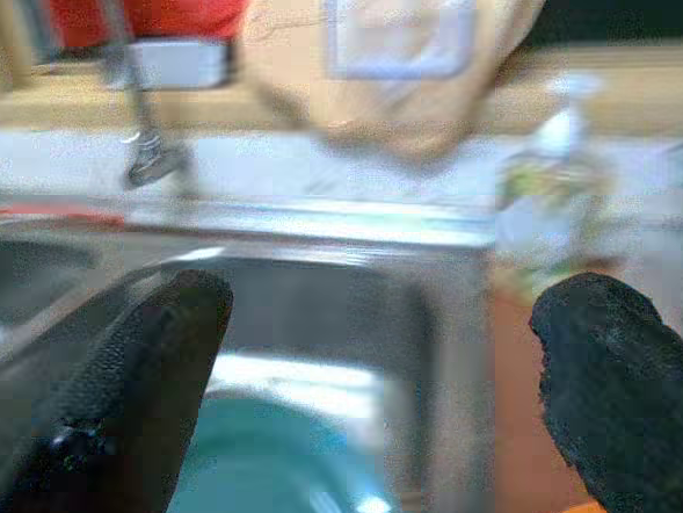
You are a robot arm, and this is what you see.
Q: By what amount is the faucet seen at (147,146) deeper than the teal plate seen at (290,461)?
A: 15.4 centimeters
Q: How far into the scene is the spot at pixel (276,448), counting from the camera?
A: 39.0 centimeters
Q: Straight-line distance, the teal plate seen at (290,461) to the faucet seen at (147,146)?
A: 37.9 centimeters
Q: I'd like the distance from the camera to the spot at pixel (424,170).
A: 50.7 centimeters
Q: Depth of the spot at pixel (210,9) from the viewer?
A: 52.8 centimeters
